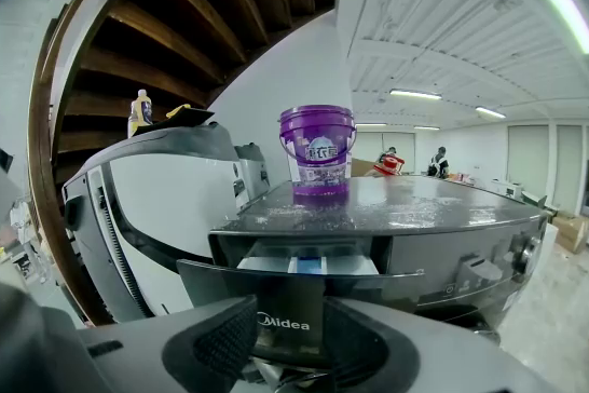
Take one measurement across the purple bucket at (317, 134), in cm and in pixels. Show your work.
Real span ≈ 13.2 cm
Edges: (286, 150), (350, 150)
Span in pixels = 350 - 286 = 64 px
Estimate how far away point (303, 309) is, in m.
0.11
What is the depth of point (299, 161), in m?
0.32
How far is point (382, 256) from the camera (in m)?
0.15
